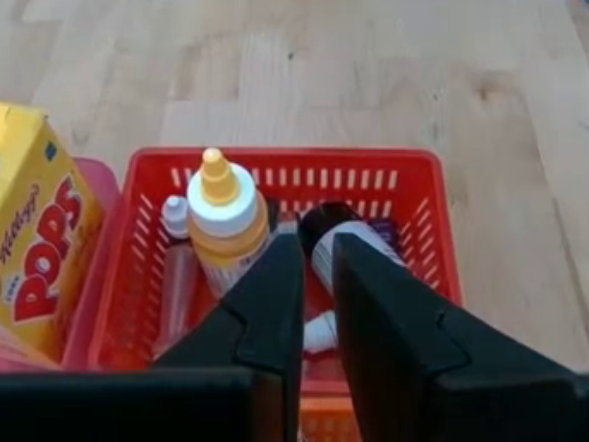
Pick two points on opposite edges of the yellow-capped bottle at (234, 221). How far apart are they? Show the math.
Actual size ≈ 3.1 cm
Edge pixels: (189, 224), (266, 219)
Size in pixels = sqrt((266 - 189)^2 + (224 - 219)^2) = 77 px
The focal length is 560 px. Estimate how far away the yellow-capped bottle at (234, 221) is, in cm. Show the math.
Depth = focal length * actual size / size in pixels = 560 * 3.1 / 77 = 22.5 cm
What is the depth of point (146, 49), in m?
0.400
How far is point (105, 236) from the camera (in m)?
0.255
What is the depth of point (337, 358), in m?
0.268
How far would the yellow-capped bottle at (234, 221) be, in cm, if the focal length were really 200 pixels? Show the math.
Depth = focal length * actual size / size in pixels = 200 * 3.1 / 77 = 8.1 cm
